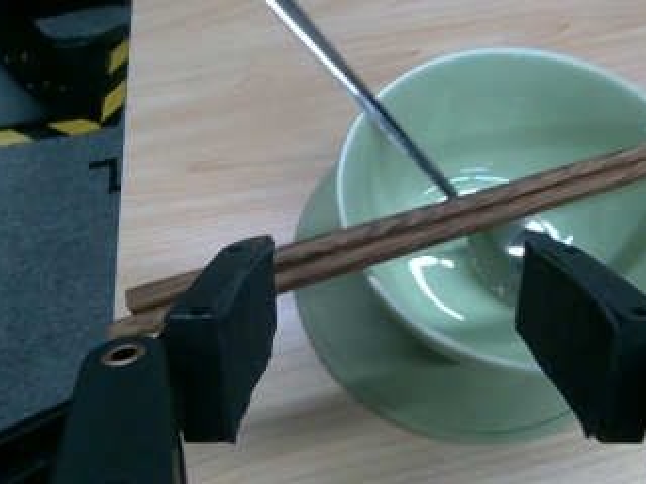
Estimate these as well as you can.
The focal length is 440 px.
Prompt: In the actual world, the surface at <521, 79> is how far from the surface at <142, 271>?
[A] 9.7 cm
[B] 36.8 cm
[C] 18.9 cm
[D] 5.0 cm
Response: [C] 18.9 cm

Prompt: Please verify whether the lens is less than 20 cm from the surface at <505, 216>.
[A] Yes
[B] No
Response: [A] Yes

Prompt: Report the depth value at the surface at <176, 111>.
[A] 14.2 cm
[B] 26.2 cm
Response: [B] 26.2 cm

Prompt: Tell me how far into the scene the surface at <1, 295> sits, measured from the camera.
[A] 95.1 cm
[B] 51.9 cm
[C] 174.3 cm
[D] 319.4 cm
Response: [A] 95.1 cm

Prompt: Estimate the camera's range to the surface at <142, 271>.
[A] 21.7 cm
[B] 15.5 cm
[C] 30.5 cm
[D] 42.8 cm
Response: [A] 21.7 cm

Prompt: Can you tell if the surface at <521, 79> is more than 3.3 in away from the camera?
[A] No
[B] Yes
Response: [B] Yes

